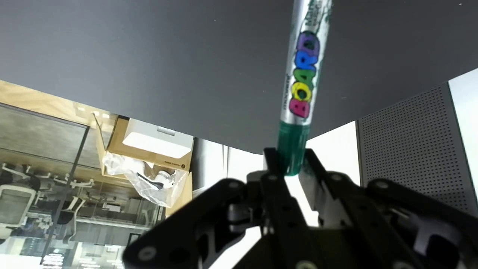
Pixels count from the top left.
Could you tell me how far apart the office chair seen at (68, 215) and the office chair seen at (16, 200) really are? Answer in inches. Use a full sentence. Measured in 3D, the distance from the office chair seen at (68, 215) to the office chair seen at (16, 200) is 31.1in.
